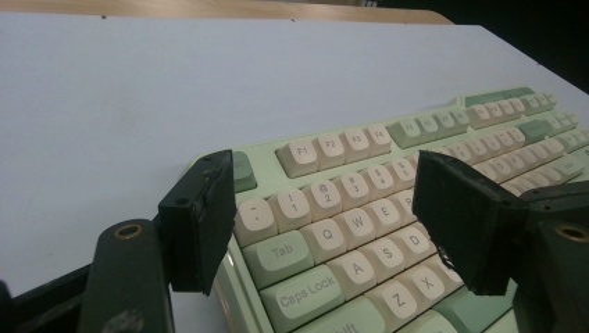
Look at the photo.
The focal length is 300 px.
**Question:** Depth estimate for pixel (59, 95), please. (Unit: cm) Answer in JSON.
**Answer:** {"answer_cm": 19.7}

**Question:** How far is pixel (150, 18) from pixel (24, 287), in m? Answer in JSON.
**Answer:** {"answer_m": 0.259}

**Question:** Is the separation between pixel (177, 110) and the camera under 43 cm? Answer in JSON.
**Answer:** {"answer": true}

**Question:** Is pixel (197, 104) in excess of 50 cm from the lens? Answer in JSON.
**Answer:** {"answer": false}

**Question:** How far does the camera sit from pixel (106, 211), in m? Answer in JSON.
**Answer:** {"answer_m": 0.153}

